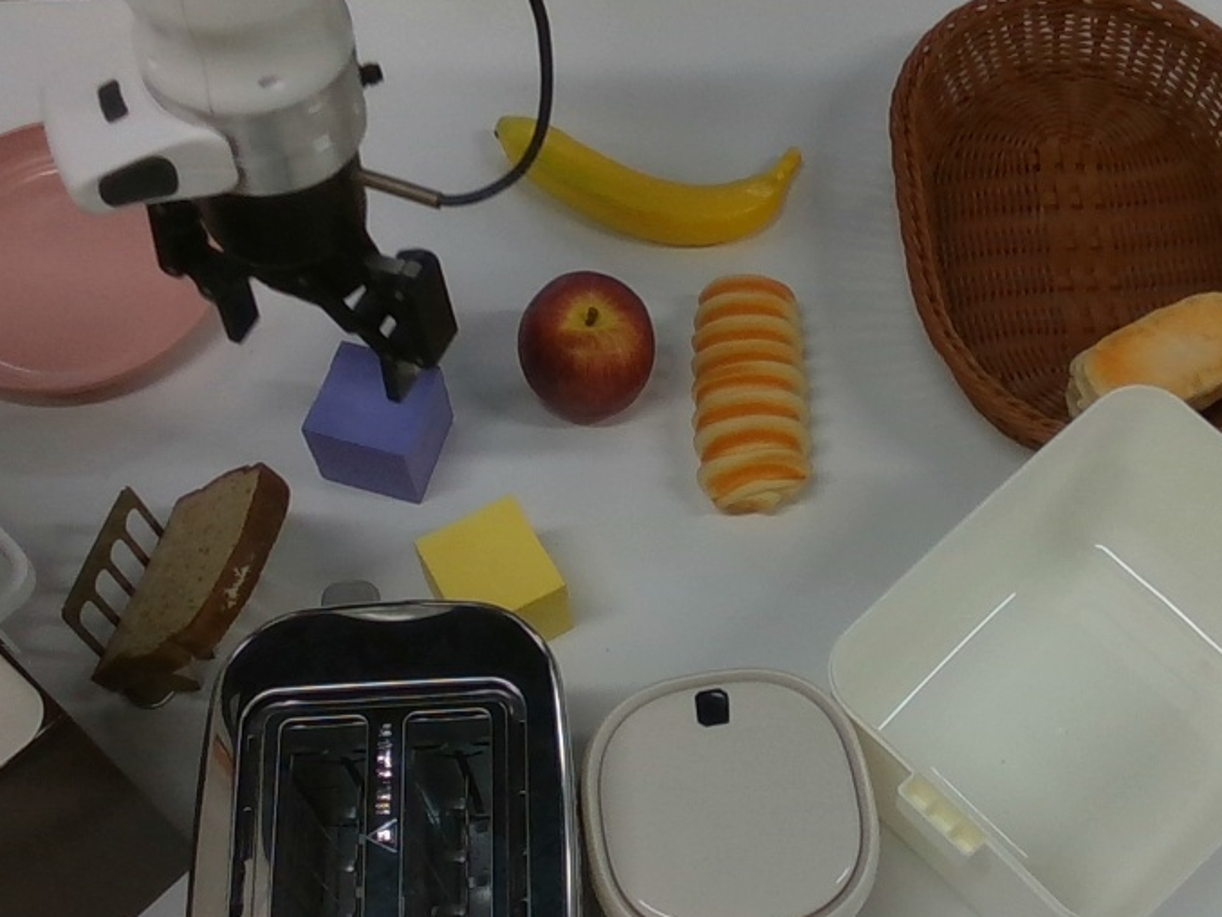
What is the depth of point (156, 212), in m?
0.767
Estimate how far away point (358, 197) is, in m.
0.727
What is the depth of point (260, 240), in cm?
71.1
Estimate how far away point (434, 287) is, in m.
0.765
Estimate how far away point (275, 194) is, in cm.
69.3
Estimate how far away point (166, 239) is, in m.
0.783
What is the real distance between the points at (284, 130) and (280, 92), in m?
0.019
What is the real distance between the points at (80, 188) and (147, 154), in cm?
3.1
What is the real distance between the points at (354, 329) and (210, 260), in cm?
9.3
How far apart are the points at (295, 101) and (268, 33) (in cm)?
3.7
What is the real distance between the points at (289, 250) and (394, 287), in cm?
5.1
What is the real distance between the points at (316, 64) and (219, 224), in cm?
10.9
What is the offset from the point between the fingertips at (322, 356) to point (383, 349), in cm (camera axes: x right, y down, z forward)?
4.4, 0.4, -5.3
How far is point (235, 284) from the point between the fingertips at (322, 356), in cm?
7.1
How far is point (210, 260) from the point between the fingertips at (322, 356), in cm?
7.4
